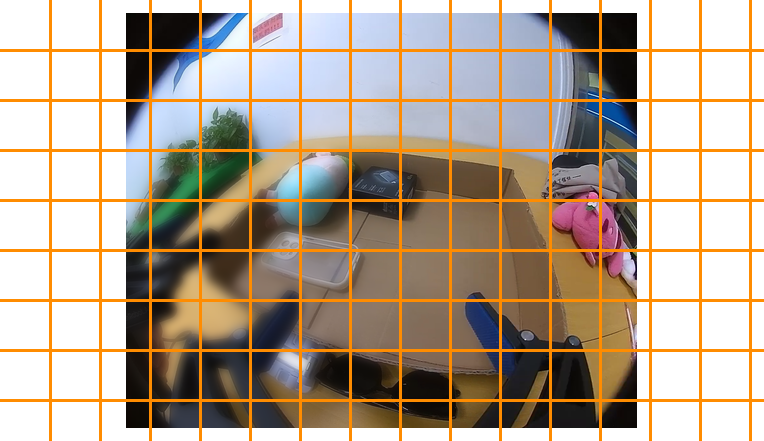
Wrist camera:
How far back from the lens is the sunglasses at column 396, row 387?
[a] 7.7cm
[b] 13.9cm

[b] 13.9cm

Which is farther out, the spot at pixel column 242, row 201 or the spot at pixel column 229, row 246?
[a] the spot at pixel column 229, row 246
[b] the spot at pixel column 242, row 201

[b] the spot at pixel column 242, row 201

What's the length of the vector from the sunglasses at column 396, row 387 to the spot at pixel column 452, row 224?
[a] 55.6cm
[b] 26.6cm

[b] 26.6cm

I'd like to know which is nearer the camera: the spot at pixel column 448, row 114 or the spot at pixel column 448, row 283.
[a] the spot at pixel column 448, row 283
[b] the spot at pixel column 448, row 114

[a] the spot at pixel column 448, row 283

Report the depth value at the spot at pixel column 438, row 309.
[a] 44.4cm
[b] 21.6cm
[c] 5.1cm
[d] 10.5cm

[b] 21.6cm

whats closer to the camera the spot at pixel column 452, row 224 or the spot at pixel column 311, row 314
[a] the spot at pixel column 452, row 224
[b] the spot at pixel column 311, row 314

[b] the spot at pixel column 311, row 314

